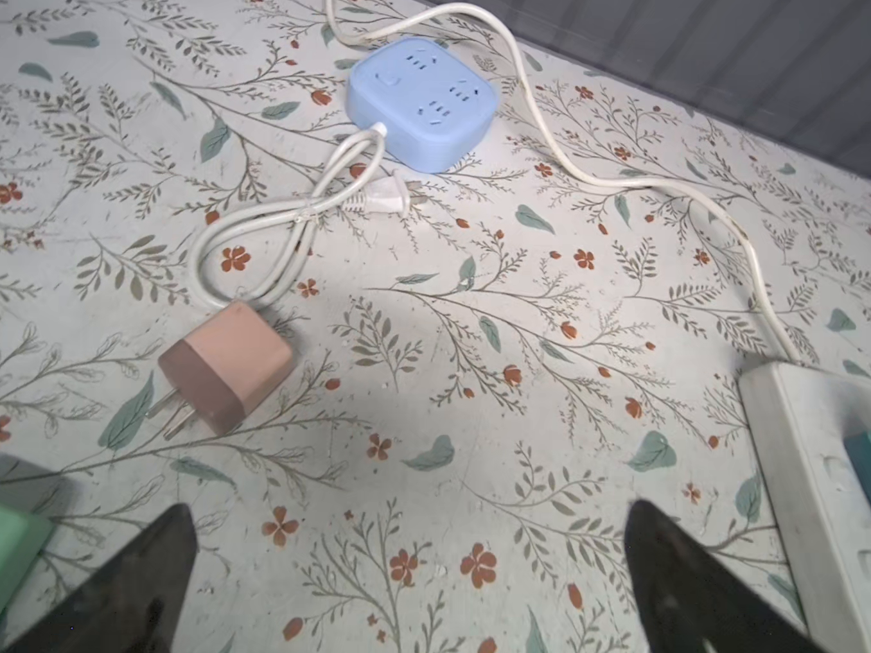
### If I put my fingers on the left side of the blue cube socket seen at x=415, y=92, from the camera's view, are they between the blue cube socket seen at x=415, y=92 and the white power strip seen at x=809, y=407?
no

### To turn away from the white power strip seen at x=809, y=407, should the wrist camera pan left or right?
left

